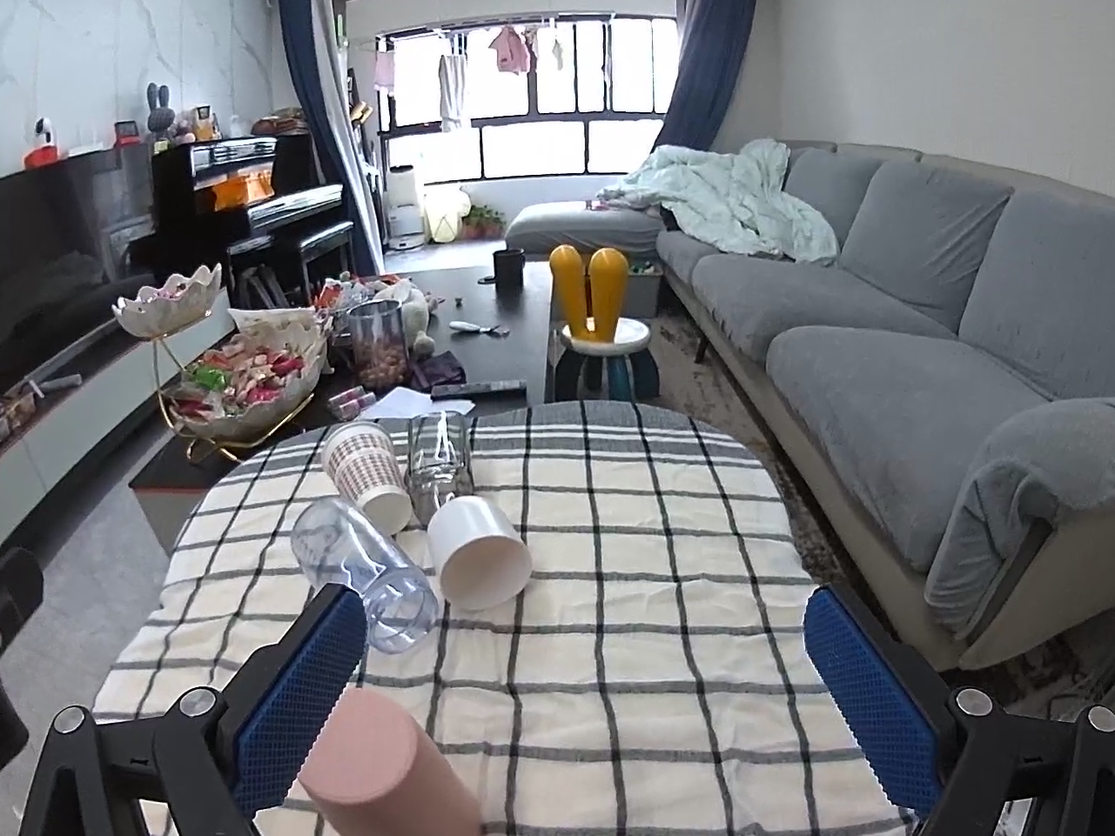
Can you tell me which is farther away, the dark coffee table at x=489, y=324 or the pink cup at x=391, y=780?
The dark coffee table.
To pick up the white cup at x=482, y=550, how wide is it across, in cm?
Approx. 6.1 centimetres.
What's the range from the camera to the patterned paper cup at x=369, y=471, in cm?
Approx. 42.8 centimetres.
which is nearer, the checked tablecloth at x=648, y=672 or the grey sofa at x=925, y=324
The checked tablecloth.
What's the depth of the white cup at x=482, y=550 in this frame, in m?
Approx. 0.349 metres.
